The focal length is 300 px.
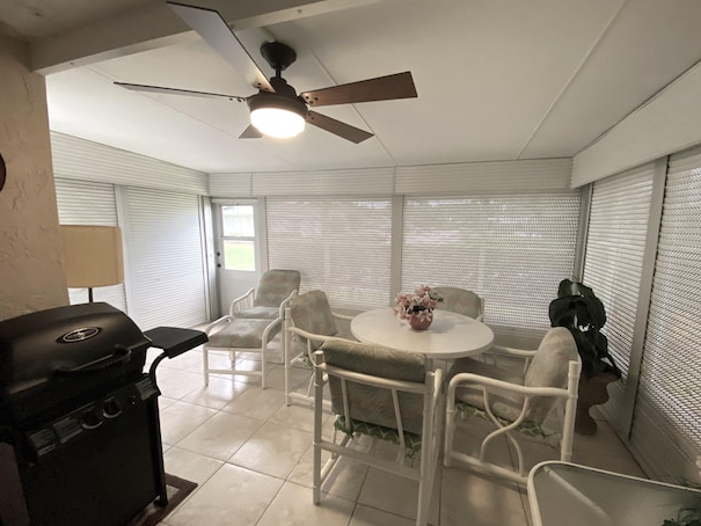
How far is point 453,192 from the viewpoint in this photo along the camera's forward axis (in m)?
3.35

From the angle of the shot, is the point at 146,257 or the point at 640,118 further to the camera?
the point at 146,257

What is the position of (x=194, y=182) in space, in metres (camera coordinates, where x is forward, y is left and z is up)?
(4.07, 2.10, 1.08)

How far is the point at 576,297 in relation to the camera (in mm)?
2105

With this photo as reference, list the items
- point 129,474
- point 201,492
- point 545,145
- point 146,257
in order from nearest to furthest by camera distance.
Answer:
point 129,474, point 201,492, point 545,145, point 146,257

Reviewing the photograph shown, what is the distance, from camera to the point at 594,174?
235cm

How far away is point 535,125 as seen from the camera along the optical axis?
2.07m

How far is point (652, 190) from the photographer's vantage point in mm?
1833

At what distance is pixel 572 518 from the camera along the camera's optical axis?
906 mm

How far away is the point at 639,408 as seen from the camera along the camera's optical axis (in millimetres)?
1843

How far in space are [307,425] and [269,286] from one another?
1.99 meters

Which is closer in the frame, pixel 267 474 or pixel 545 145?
pixel 267 474

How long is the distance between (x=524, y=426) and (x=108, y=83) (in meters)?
2.88

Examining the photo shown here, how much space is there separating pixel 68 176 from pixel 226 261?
209 cm

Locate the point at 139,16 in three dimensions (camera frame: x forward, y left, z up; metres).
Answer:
(1.14, 0.78, 0.91)

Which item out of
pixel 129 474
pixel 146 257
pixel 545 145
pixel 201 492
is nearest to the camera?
pixel 129 474

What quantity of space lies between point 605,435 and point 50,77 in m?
4.06

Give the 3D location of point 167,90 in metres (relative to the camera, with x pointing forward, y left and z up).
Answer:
(1.24, 0.74, 0.70)

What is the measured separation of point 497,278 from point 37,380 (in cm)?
359

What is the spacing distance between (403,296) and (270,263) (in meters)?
2.57

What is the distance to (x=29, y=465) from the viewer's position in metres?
1.02

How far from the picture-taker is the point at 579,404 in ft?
6.75

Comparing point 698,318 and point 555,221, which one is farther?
point 555,221
